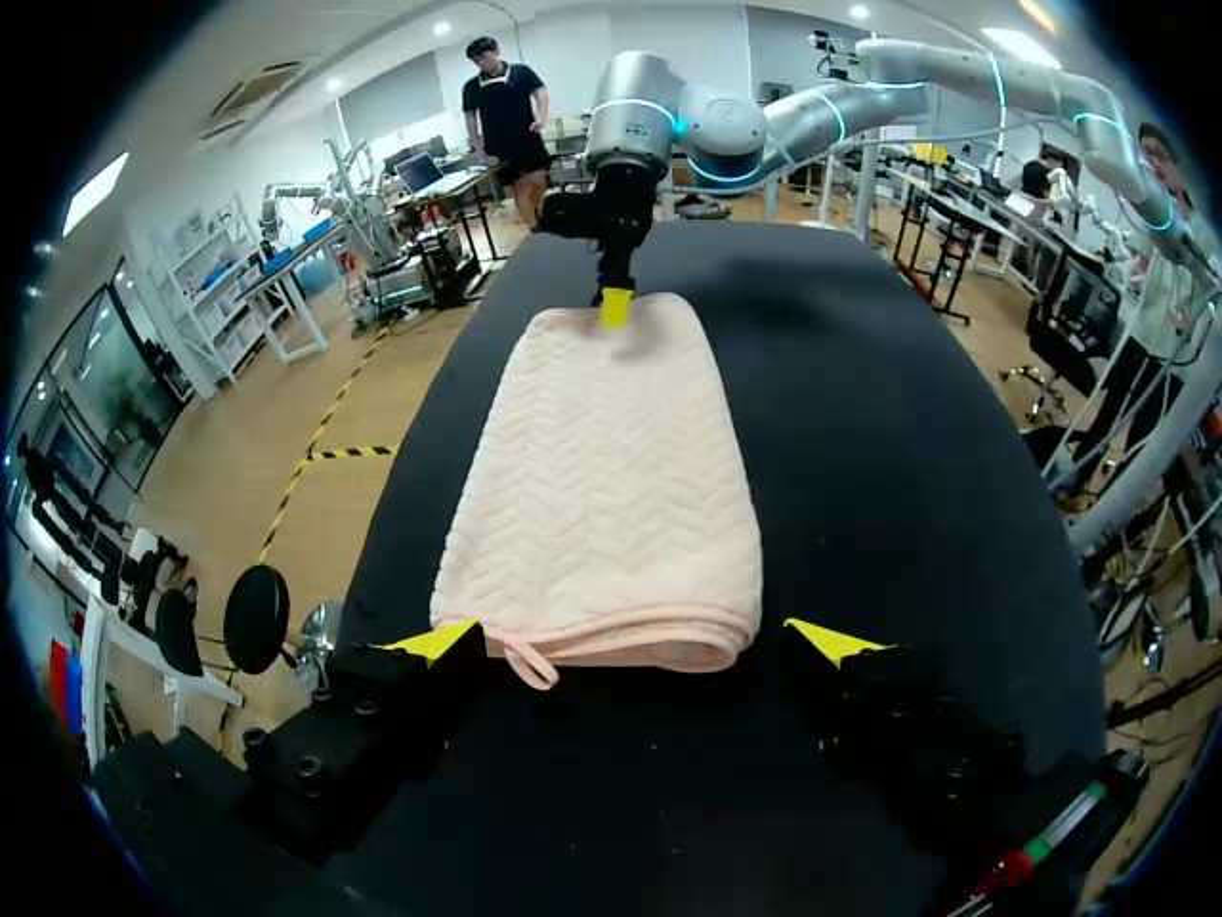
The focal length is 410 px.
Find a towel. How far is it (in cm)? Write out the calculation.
Pixel: (611, 480)
Edges: (456, 507), (745, 476)
Span in the image = sqrt((745 - 456)^2 + (507 - 476)^2) = 291 px
True span: about 20.6 cm
Depth = focal length * true span / span in the image = 410 * 20.6 / 291 = 29.0 cm
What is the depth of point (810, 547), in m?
0.26
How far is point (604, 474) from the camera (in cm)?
28.7
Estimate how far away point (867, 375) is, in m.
0.36
